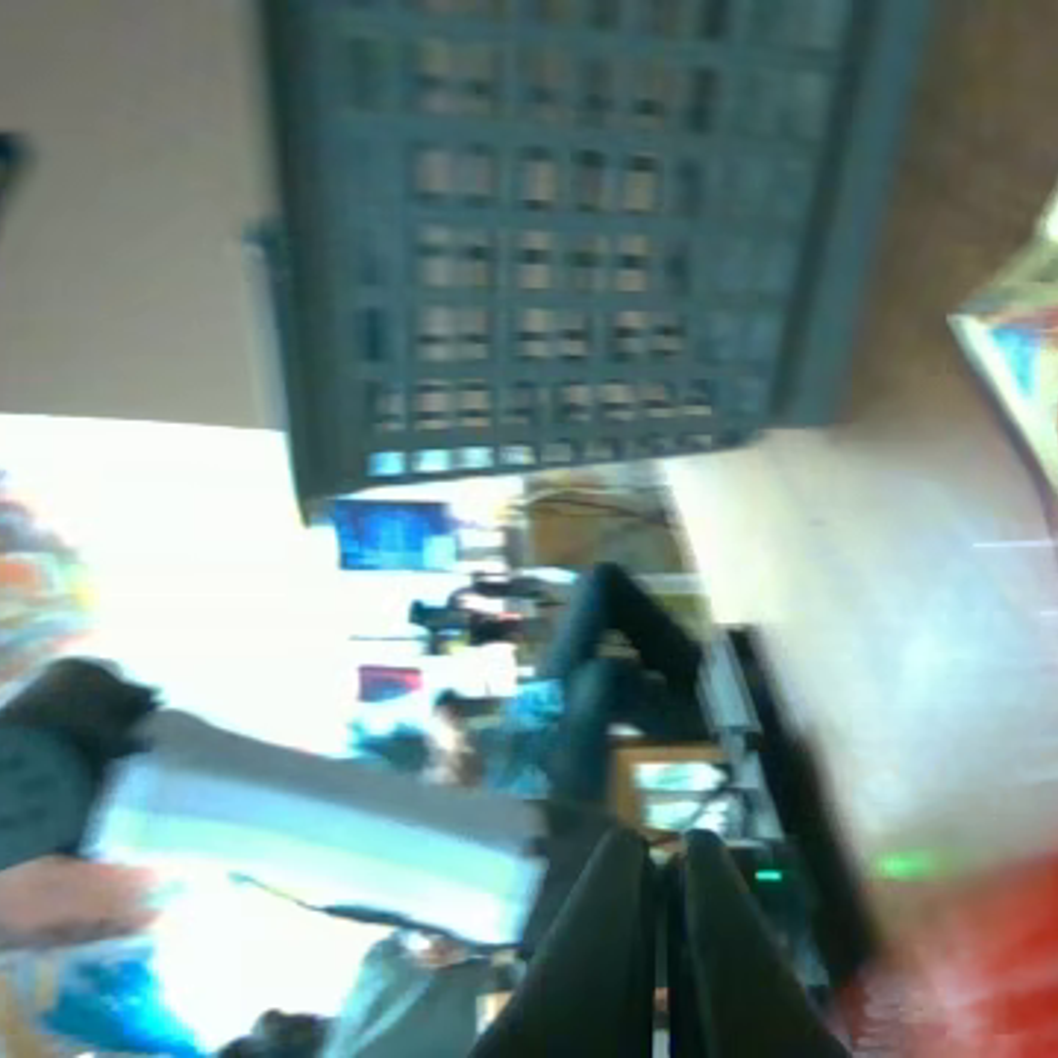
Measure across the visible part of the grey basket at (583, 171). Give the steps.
Actual span ~ 27.7 cm
Edge pixels: (268, 254), (868, 254)
Apparent span = 868 - 268 = 600 px
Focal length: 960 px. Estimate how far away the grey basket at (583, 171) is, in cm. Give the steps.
Depth = focal length * actual span / apparent span = 960 * 27.7 / 600 = 44.3 cm
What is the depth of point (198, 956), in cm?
289.1
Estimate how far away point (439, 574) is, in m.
2.583
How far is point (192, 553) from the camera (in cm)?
299.0
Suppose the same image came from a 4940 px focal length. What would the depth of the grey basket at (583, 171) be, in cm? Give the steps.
Depth = focal length * actual span / apparent span = 4940 * 27.7 / 600 = 228.1 cm
